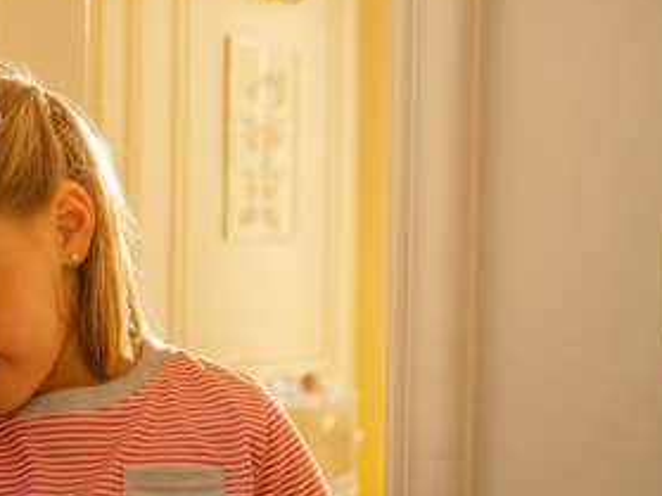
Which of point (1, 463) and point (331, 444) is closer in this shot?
point (1, 463)

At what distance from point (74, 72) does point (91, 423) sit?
0.65m

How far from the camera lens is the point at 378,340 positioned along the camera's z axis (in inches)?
164

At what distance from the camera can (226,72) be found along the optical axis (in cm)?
351

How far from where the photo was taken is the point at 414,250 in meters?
1.03

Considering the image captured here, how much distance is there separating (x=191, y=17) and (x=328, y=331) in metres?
1.21

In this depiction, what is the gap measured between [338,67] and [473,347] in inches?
123

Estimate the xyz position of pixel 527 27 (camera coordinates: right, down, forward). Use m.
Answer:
(0.16, -0.18, 1.01)

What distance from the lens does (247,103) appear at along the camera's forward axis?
3.60 meters

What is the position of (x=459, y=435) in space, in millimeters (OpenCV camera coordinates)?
(106, 157, 1024)

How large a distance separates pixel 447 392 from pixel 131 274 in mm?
391

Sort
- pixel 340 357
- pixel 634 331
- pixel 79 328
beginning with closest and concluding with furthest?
pixel 634 331
pixel 79 328
pixel 340 357

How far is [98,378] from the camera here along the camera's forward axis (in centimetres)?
115

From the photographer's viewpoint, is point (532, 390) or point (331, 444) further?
point (331, 444)

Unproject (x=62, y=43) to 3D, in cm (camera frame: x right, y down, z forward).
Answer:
(-36, -27, 159)

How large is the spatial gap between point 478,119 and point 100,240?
0.39 meters

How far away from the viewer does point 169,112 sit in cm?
328

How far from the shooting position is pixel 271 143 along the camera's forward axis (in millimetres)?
3713

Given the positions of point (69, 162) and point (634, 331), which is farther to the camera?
point (69, 162)

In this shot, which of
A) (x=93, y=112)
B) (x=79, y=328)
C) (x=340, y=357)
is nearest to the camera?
(x=79, y=328)

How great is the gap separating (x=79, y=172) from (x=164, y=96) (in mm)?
2118

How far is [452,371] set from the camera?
1.02 m

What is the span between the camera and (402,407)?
104cm
